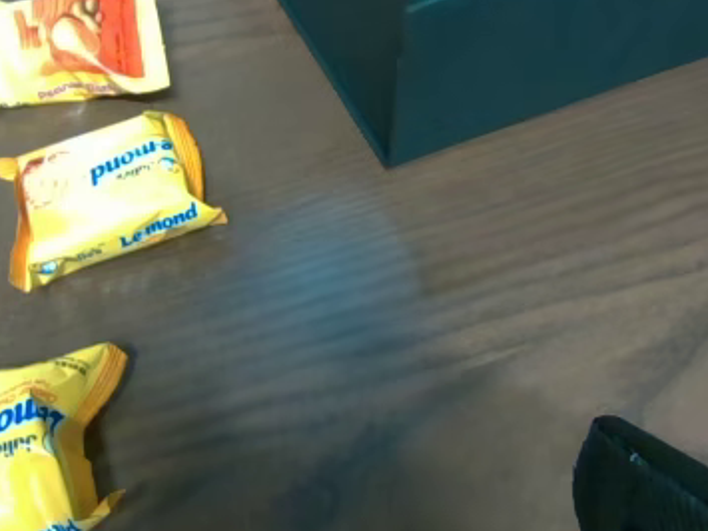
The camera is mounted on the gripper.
[request] how far sideways is the yellow packet at (62, 46) from the tool tip
I need it in cm. Round it. Use signs: + is right.
[reply] -9
[request] How far forward must the end effector still travel before its fingertips draw even with the yellow packet at (62, 46), in cm? Round it.
[reply] 21
